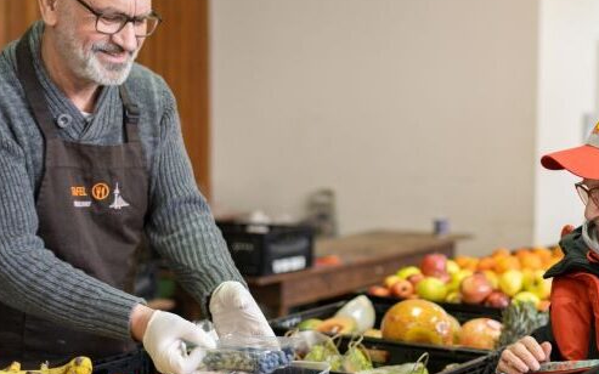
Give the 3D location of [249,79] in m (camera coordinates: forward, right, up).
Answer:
(7.91, -0.38, 0.82)

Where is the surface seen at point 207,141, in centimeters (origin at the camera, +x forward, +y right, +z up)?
(811, -72, 36)

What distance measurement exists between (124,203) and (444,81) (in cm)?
473

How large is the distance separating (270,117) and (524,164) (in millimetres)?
2043

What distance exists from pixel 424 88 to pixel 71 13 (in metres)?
4.94

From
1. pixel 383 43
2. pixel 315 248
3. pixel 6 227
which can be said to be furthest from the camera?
pixel 383 43

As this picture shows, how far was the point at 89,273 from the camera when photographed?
2529mm

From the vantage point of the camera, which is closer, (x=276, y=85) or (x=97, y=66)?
(x=97, y=66)

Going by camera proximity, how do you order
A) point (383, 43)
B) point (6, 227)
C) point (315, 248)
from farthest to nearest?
point (383, 43) > point (315, 248) > point (6, 227)

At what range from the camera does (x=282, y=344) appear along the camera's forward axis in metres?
2.34

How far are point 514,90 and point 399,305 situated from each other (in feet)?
13.8

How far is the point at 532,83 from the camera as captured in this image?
6.71 meters

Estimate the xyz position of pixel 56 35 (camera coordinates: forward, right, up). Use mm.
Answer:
(2420, -563, 351)

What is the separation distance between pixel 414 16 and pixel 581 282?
5286 millimetres

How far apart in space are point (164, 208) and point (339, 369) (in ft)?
2.04

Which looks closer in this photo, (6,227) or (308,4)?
(6,227)

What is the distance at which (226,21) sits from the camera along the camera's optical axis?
26.1ft

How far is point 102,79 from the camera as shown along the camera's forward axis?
241 cm

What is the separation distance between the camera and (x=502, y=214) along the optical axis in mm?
6885

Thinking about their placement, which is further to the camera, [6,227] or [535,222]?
[535,222]

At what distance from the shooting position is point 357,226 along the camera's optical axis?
24.6ft

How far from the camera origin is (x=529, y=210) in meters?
6.77

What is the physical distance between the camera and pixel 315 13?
752cm
